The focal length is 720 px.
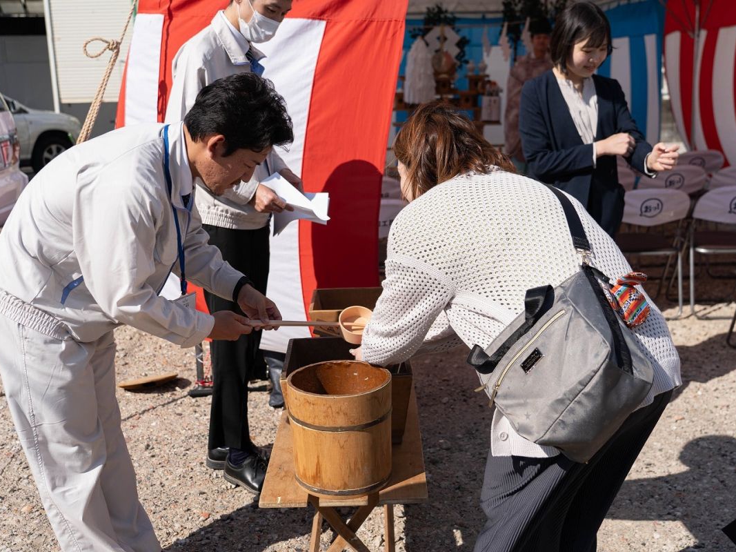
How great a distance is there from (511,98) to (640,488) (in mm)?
3498

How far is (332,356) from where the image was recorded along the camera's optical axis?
268cm

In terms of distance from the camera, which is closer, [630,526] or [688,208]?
[630,526]

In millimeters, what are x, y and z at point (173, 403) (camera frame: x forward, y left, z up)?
(3703, 1004, -657)

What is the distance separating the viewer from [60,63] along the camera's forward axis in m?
10.1

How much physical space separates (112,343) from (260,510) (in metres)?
0.99

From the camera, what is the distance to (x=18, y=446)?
324 centimetres

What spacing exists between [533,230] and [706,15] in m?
6.36

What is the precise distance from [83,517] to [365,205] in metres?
2.11

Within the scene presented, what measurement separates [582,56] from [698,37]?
16.0 feet

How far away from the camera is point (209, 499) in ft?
9.28

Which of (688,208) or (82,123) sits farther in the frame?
(82,123)

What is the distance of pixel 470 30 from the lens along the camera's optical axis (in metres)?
9.52

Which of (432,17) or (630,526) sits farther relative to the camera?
(432,17)

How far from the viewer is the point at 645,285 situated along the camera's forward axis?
569 cm

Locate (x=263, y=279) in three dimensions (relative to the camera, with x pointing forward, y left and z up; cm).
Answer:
(294, 43, -1)

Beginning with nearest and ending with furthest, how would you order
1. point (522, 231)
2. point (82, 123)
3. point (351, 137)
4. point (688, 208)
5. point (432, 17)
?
point (522, 231), point (351, 137), point (688, 208), point (432, 17), point (82, 123)

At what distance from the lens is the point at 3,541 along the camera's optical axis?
2.57 metres

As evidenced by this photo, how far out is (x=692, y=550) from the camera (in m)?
2.52

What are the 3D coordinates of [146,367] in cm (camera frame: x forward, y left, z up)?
(417, 129, -53)

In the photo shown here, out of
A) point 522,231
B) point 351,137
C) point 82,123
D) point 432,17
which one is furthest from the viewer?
point 82,123

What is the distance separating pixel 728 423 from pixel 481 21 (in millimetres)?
7265

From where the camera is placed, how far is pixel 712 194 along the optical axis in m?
4.74
